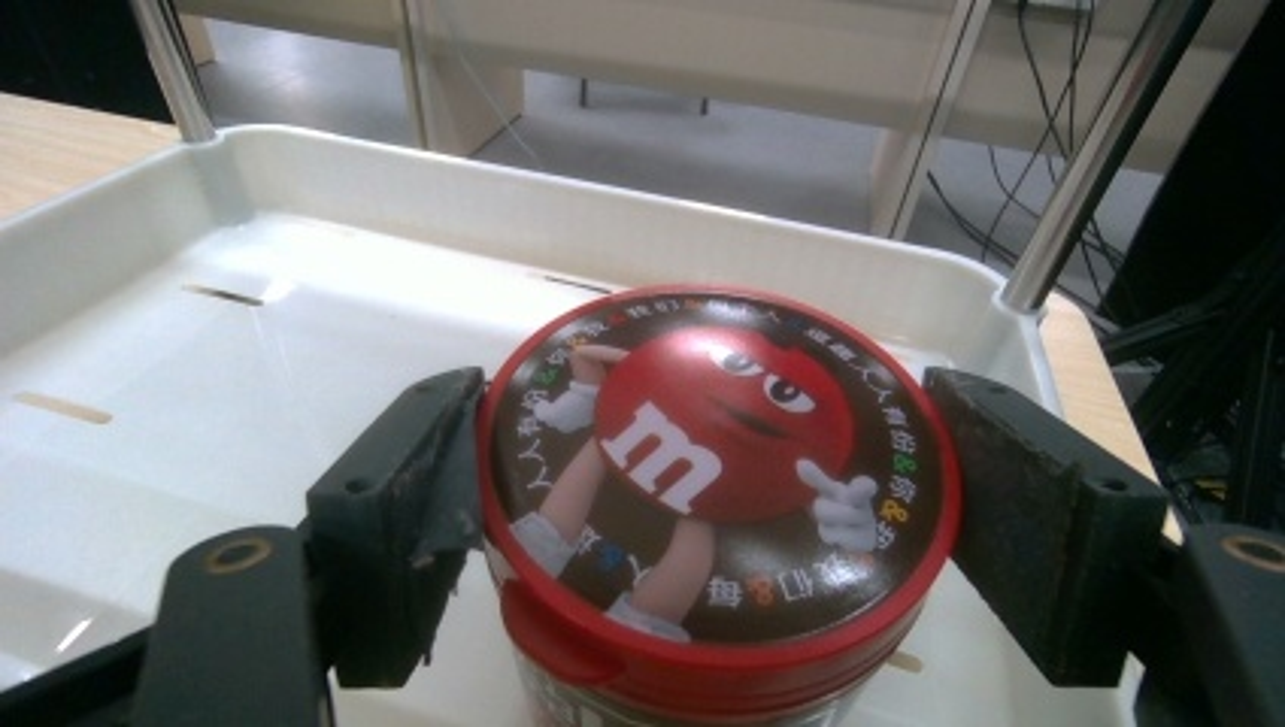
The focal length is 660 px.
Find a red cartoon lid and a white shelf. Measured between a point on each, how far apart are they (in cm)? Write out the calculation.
Red cartoon lid: pixel (719, 486), depth ≈ 7.6 cm
White shelf: pixel (228, 349), depth ≈ 22.3 cm
Difference across the image ≈ 15.1 cm
Depth difference = 22.3 - 7.6 = 14.7 cm
Total distance = √(difference across the image² + depth difference²) = √(15.1² + 14.7²) = 21.1 cm
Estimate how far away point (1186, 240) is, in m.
1.010
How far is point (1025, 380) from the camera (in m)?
0.189
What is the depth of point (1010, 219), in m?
1.734
